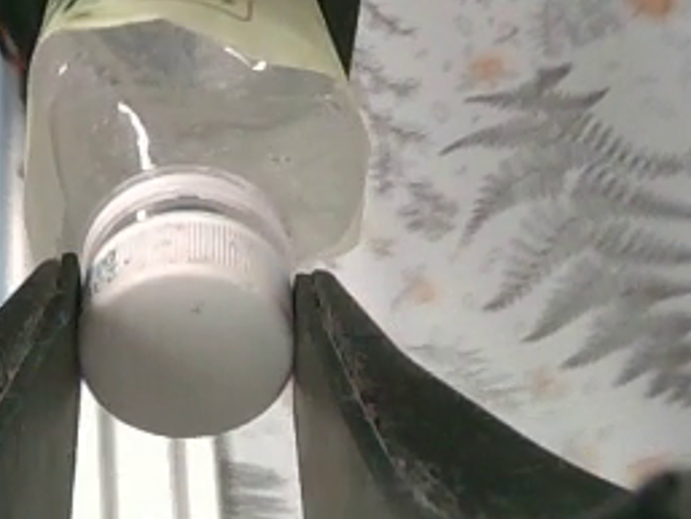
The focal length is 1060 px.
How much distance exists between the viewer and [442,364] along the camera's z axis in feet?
1.47

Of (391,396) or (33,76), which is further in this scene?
(33,76)

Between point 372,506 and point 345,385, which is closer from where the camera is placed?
point 372,506

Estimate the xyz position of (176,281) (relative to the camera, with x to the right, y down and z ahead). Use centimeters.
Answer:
(-2.2, 0.3, 13.4)

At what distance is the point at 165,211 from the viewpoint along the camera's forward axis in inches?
5.76

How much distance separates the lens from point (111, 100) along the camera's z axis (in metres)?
0.17

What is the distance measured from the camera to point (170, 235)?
0.14 metres

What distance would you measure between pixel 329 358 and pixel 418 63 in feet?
1.26

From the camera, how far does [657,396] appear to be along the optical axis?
0.44 metres

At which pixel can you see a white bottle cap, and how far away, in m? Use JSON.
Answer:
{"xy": [186, 310], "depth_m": 0.122}

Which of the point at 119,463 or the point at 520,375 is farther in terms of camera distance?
the point at 520,375

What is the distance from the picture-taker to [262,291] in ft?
0.45

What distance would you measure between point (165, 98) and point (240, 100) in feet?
0.04

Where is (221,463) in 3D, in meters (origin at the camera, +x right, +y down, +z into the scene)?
(-0.009, 0.015, 0.080)

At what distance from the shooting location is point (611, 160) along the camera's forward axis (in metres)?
0.47

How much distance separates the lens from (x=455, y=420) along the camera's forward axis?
97 millimetres

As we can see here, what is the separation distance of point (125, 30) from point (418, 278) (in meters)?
0.30

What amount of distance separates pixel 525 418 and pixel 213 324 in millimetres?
340
